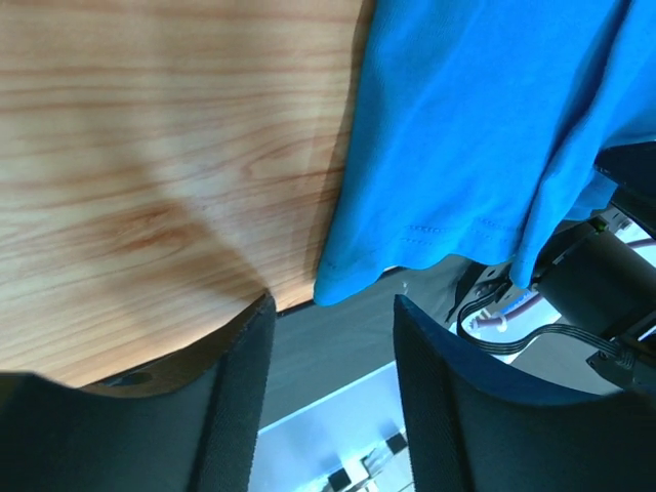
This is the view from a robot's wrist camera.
Question: Which is closer to where the photo was taken from, the point at (193,309) or the point at (29,260)?
Answer: the point at (29,260)

Question: need distance the point at (363,433) to the point at (248,453)
Answer: 389 millimeters

Question: Which of the two, the point at (363,433) or the point at (425,259), is further from the camera?
Answer: the point at (363,433)

